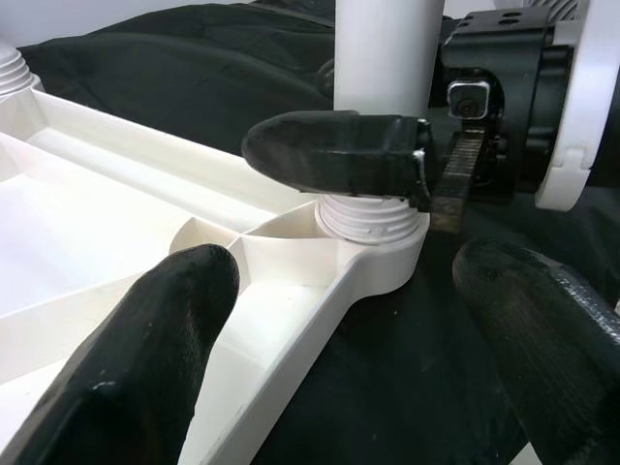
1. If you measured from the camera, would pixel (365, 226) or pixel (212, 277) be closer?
Should be pixel (212, 277).
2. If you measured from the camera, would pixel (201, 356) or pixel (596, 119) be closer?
Should be pixel (201, 356).
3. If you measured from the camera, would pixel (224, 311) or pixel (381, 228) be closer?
Should be pixel (224, 311).
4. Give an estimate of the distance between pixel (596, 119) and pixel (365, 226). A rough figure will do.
They're about 4 inches apart.
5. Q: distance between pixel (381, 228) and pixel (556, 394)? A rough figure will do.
roughly 5 inches
